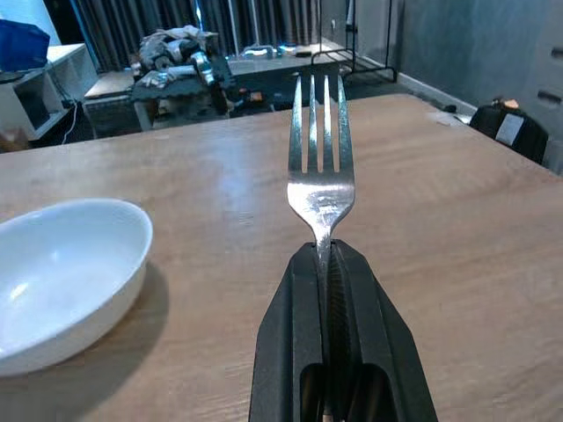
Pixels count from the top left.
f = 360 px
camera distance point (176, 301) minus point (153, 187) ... -149 millimeters
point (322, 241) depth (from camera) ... 108 millimeters
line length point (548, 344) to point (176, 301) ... 226 millimeters
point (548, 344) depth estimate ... 197 millimeters
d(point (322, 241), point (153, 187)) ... 327 millimeters
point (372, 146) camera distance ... 431 millimeters
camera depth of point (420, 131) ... 455 millimeters
